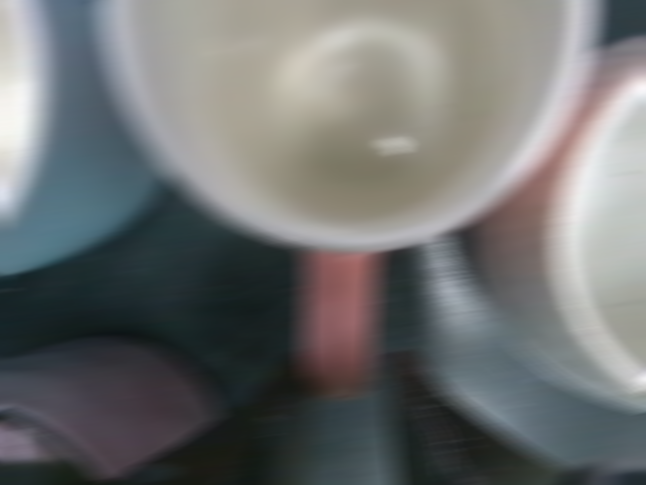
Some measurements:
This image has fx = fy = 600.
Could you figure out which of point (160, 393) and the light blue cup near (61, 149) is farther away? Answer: point (160, 393)
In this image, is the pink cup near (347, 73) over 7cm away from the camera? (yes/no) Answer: yes
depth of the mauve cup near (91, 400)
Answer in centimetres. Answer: 14.9
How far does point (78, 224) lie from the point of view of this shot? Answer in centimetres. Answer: 14.9
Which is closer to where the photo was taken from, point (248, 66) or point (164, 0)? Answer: point (164, 0)
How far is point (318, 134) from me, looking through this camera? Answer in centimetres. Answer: 17.2
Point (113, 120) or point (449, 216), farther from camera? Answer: point (113, 120)
